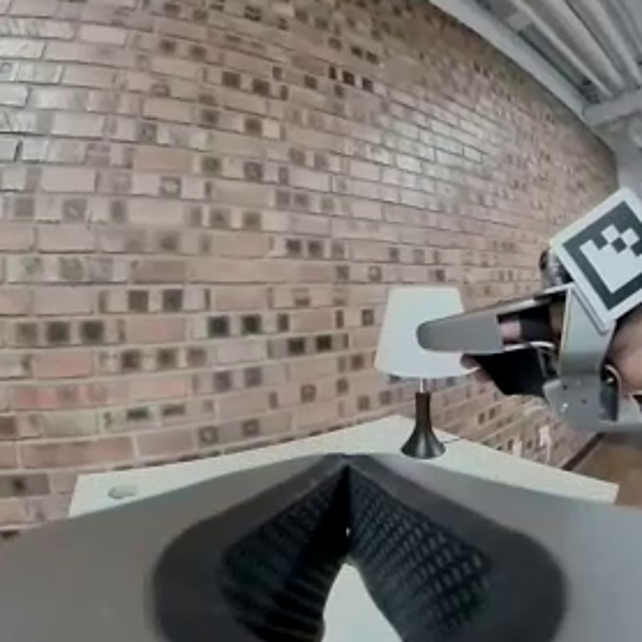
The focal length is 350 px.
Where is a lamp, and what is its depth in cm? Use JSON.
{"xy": [409, 308], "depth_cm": 65.4}
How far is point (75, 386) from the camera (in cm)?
55.9
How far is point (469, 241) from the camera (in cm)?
117.6
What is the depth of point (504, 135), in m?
1.368
